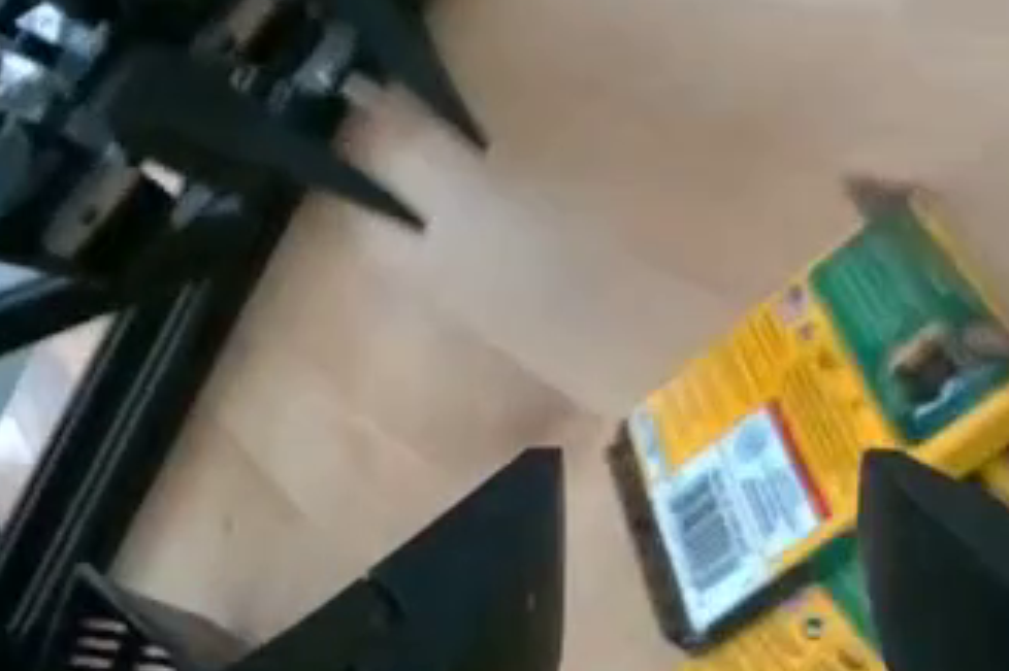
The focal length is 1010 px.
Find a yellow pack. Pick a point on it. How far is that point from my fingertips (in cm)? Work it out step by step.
Where the fingertips would meet: at (727, 497), depth ≈ 10.9 cm
Yellow pack: at (877, 360), depth ≈ 23.2 cm
Ahead = object depth - fingertip depth = 23.2 - 10.9 = 12.3 cm
Right of the fingertips ≈ 4.7 cm
Down from the fingertips ≈ -1.1 cm
Straight-line distance = √(ahead² + right² + down²) = √(12.3² + 4.7² + (-1.1)²) = 13.2 cm
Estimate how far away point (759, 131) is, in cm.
29.9
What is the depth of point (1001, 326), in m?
0.22
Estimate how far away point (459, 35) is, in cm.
41.2
